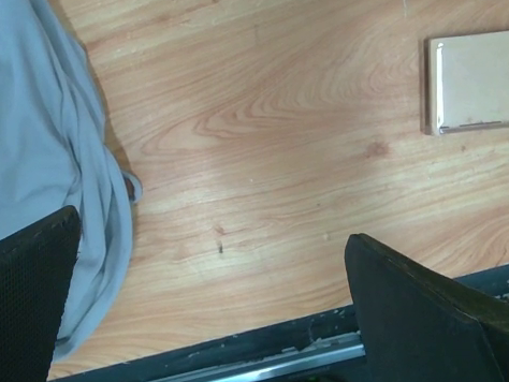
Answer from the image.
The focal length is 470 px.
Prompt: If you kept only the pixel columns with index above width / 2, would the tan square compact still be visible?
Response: Yes.

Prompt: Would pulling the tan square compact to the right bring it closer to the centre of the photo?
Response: No.

